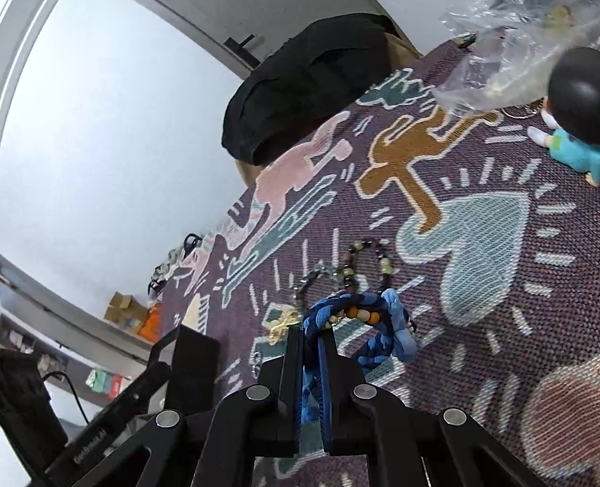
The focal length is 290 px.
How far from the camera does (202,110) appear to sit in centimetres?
150.3

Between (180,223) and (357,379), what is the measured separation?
206.1cm

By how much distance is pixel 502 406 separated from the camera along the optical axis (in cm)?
10.5

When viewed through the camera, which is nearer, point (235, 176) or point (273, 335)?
point (273, 335)

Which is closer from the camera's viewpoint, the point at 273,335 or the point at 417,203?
the point at 417,203

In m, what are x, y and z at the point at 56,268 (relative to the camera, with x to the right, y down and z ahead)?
(-2.268, 0.183, 2.002)

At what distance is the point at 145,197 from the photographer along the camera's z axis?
1.775 metres

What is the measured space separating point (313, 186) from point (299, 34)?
477 millimetres

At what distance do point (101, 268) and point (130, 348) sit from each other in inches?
36.11

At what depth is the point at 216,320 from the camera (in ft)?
1.279

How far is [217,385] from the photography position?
30.4 centimetres

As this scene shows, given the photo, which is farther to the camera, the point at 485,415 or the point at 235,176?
the point at 235,176

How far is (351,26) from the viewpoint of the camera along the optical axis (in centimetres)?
50.2

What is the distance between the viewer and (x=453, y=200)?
0.209 m

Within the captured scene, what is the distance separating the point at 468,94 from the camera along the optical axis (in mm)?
213

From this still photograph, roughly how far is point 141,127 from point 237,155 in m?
1.281

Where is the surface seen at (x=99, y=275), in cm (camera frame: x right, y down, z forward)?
(-177.7, 25.5, 212.9)
